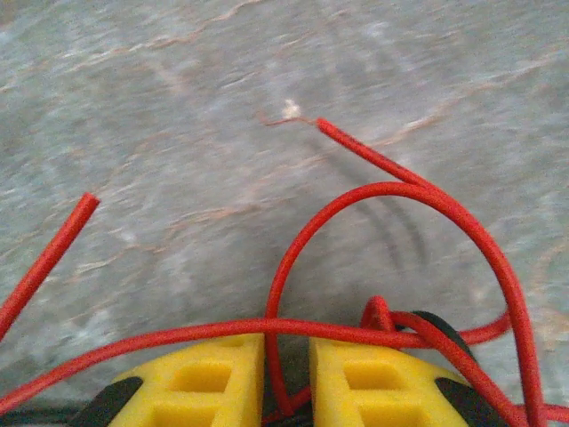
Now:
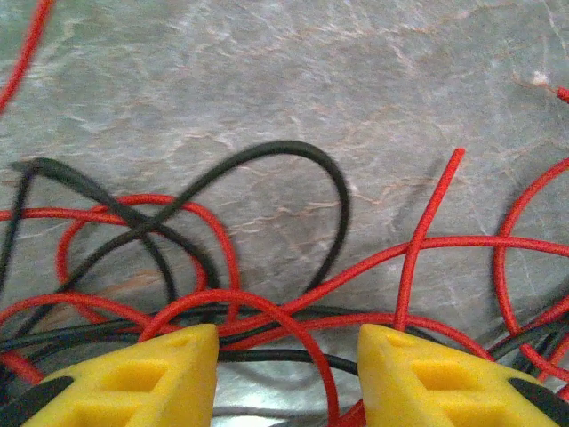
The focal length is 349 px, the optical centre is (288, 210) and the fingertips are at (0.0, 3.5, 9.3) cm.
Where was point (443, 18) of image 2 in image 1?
[204, 22]
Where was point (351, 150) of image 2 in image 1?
[119, 193]
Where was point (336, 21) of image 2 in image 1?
[79, 44]
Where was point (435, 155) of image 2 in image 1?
[218, 181]
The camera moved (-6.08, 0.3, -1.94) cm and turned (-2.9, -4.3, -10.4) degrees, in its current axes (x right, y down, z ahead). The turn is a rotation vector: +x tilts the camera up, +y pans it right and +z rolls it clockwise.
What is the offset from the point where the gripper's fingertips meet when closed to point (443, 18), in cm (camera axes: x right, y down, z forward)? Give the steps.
Same point in image 1: (204, 22)
Lens distortion: small
Without the rotation = (204, 22) rotated by (2.9, 4.3, 10.4) degrees = (266, -9)
Parallax in x = 266 - 443 = -177 px
Pixels from centre = 266 - 288 = -22 px
Depth = (focal length * move right - pixels from centre * move ahead) / parallax = (349 * (-6.08) - (-22) * (-1.94)) / (-177) = (-2121.92 - 42.68) / (-177) = -2164.6 / (-177) = 12.2 cm
Right of the camera = (x - centre x) * depth / focal length = (443 - 288) * 12.2 / 349 = 5.4 cm
Down from the camera = (y - centre y) * depth / focal length = (18 - 210) * 12.2 / 349 = -6.7 cm
From the fingertips = (right, down, depth) - fingertips = (5.4, -6.7, 12.2) - (0.0, 3.5, 9.3) = (5.4, -10.2, 2.9) cm
If I closed now, would that point be between the fingertips? no
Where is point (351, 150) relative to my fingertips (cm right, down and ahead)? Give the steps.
Same point in image 1: (119, 193)
Lens distortion: small
Without the rotation = (119, 193) rotated by (2.9, 4.3, 10.4) degrees = (156, 149)
Parallax in x = 156 - 351 = -195 px
Pixels from centre = 156 - 288 = -132 px
Depth = (focal length * move right - pixels from centre * move ahead) / parallax = (349 * (-6.08) - (-132) * (-1.94)) / (-195) = (-2121.92 - 256.08) / (-195) = -2378 / (-195) = 12.2 cm
Right of the camera = (x - centre x) * depth / focal length = (351 - 288) * 12.2 / 349 = 2.2 cm
Down from the camera = (y - centre y) * depth / focal length = (150 - 210) * 12.2 / 349 = -2.1 cm
From the fingertips = (right, down, depth) - fingertips = (2.2, -2.1, 12.2) - (0.0, 3.5, 9.3) = (2.2, -5.6, 2.9) cm
If I closed now, would that point be between the fingertips? no
